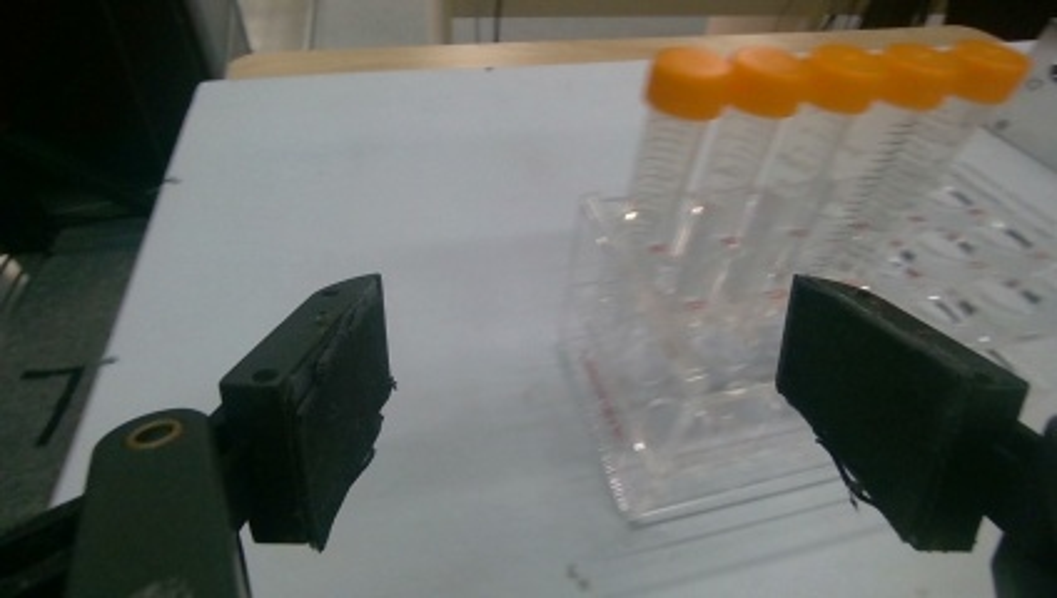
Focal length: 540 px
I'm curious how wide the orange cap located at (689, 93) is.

roughly 19 mm

